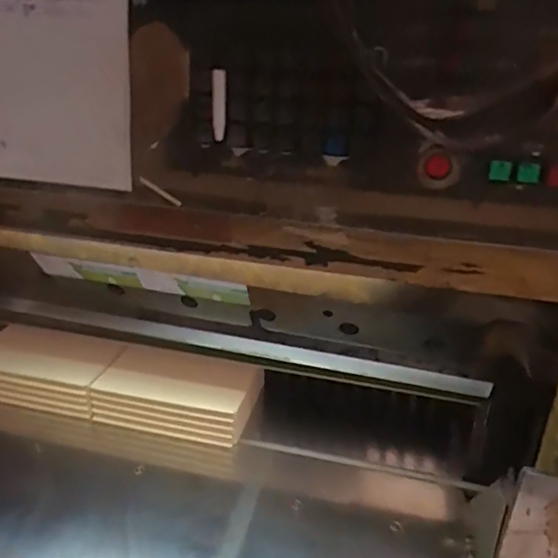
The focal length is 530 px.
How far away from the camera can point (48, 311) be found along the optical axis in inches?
28.72

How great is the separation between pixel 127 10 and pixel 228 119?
0.102 metres

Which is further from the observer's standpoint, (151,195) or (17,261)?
(17,261)

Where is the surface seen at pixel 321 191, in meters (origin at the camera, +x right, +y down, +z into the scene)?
(0.032, -0.067, 0.409)

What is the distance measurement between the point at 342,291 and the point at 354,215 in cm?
15.5

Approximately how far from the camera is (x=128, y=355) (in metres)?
0.797

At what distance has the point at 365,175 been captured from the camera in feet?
1.279

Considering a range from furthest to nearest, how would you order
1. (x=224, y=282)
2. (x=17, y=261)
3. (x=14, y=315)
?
(x=14, y=315), (x=17, y=261), (x=224, y=282)

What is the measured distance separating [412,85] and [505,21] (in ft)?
0.214

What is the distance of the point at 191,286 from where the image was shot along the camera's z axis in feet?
2.011

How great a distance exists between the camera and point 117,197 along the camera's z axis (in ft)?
1.480

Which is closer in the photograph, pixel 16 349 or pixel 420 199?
pixel 420 199

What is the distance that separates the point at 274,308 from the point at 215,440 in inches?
9.34

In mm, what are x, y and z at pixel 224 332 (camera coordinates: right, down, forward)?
(-69, 69, 680)

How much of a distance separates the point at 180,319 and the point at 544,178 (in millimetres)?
458

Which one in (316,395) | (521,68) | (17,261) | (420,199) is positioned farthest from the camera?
(316,395)

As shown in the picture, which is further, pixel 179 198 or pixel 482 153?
pixel 179 198

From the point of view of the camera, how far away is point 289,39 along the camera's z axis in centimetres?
37.7

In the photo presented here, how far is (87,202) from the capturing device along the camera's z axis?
18.80 inches

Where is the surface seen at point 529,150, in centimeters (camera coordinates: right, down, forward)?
(17.2, -8.8, 36.6)

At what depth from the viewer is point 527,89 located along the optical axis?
13.30 inches

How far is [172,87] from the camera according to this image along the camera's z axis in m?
0.405

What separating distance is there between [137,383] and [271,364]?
20.7 centimetres
